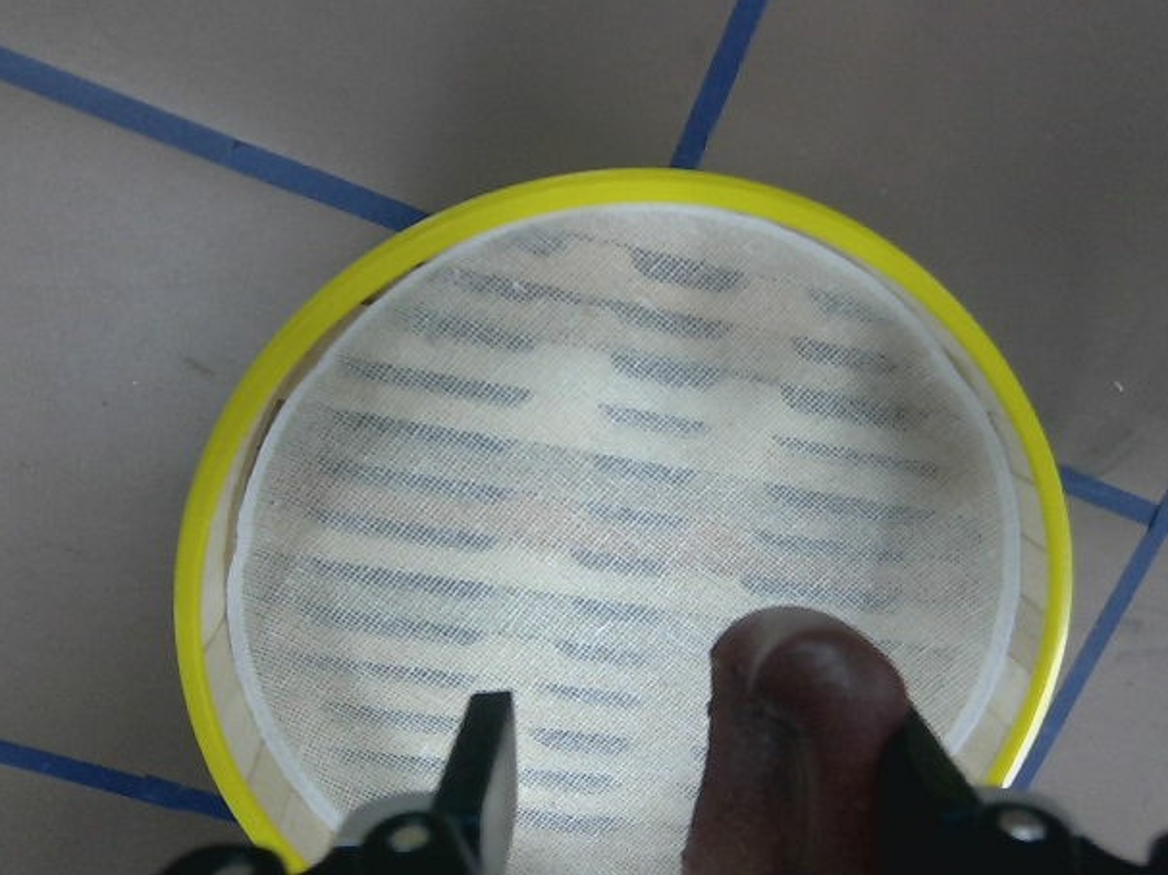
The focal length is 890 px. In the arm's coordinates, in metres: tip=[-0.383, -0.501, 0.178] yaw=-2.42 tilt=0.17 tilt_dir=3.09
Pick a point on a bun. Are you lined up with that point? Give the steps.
Bun: pixel (796, 721)
Going straight down, the gripper lands at: (619, 548)
Offset right in the image ≈ 0.017 m
Offset up in the image ≈ 0.007 m (measured parallel to the ground, though from here the point appears below the landing spot)
Image right, in the arm's axes = (cos(yaw), sin(yaw)) = (cos(-2.42), sin(-2.42)) = (-0.751, -0.661)
Image up, in the arm's axes = (-sin(yaw), cos(yaw)) = (0.661, -0.751)
Move = offset right * image right + offset up * image up = 0.017 * (-0.751, -0.661) + 0.007 * (0.661, -0.751) = (-0.008, -0.016) m
Target = tip + move = (-0.383, -0.501) + (-0.008, -0.016) = (-0.391, -0.517) m
Length of the move = sqrt((-0.008)^2 + (-0.016)^2) = 0.018 m
Lined up (within 0.02 m)? 0.018 < 0.02, so yes
